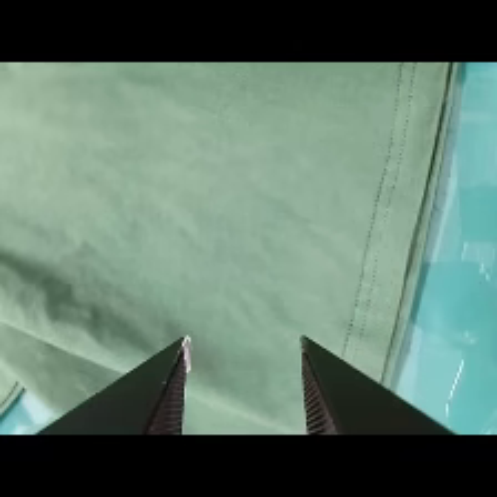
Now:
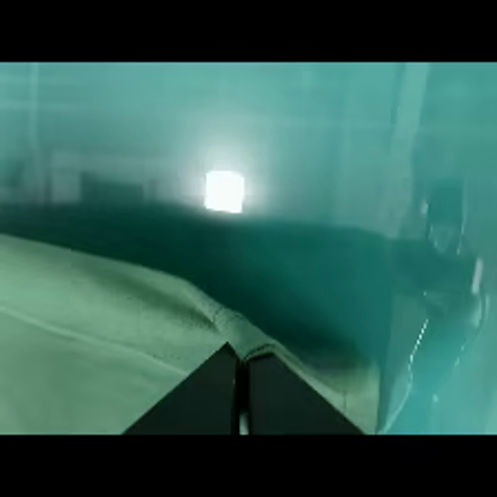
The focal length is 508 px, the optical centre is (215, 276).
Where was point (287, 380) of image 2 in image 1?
on the gripper
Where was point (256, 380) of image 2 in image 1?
on the gripper
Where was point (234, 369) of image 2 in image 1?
on the gripper
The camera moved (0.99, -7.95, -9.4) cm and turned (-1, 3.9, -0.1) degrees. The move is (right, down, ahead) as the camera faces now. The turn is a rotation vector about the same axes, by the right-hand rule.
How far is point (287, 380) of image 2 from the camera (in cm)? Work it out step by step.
In image 1: it moves with the camera, so can't triangulate
Depth ≈ 13.0 cm
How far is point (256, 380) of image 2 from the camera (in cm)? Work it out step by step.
In image 1: it moves with the camera, so can't triangulate
Depth ≈ 13.3 cm
